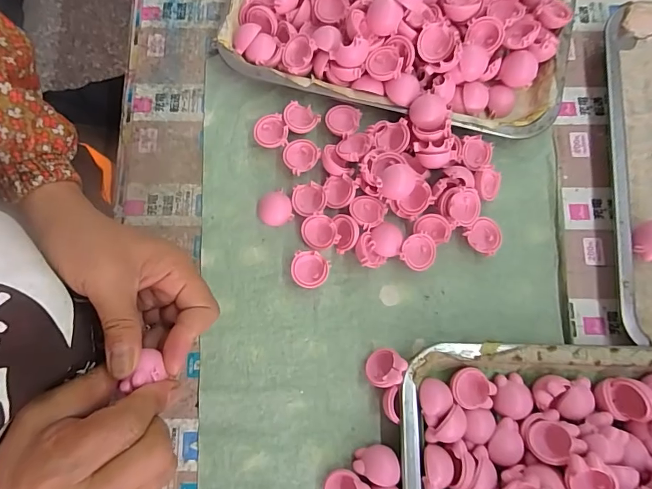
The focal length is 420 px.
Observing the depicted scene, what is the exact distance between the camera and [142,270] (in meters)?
0.266

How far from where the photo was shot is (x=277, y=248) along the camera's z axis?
349 mm

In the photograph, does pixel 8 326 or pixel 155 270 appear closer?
pixel 8 326

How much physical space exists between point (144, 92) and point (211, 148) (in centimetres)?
8.4

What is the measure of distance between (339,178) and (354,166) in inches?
0.70

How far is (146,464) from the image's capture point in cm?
21.8

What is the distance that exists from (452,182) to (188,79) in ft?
0.823

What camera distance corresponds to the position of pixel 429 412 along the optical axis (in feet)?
1.019

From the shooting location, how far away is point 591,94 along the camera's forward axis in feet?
1.322

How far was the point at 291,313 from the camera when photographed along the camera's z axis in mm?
340

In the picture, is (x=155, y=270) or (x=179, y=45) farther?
(x=179, y=45)

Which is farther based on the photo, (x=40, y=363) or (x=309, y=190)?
(x=309, y=190)

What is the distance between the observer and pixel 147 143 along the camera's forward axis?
36.0 centimetres

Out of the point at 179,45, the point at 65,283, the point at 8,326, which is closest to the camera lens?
the point at 8,326

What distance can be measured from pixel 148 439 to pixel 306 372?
0.138m

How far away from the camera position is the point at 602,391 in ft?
1.086

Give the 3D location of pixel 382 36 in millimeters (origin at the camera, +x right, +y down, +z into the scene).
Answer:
(45, -172, 351)

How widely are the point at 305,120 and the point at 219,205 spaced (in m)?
0.106

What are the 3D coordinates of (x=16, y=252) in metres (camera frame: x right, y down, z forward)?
(-0.171, 0.005, 0.216)

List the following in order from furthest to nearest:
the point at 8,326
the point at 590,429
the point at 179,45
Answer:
the point at 179,45 > the point at 590,429 > the point at 8,326

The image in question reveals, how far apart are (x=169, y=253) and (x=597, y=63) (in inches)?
16.53

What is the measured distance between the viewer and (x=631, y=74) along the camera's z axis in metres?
0.406

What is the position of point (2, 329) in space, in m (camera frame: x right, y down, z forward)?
(-0.174, 0.045, 0.210)
